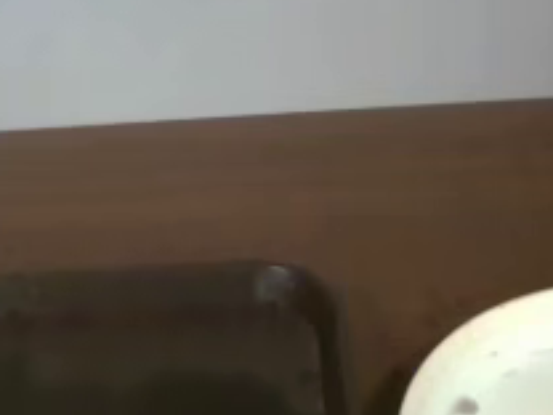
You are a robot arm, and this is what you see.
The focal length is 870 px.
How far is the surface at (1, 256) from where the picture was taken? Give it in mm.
about 485 mm
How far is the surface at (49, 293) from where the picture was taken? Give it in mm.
about 430 mm
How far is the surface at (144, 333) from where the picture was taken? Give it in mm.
about 407 mm
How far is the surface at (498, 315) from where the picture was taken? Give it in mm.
about 356 mm
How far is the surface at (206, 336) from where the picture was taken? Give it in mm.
about 403 mm
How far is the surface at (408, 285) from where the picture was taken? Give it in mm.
about 430 mm
